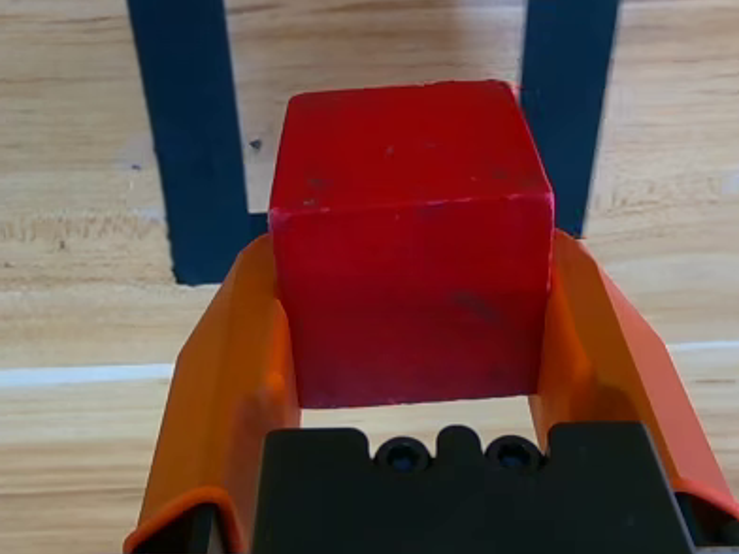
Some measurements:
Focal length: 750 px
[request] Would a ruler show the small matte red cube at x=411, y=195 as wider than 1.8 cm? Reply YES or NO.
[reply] YES
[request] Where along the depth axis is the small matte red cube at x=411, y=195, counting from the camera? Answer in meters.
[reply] About 0.110 m from the camera.
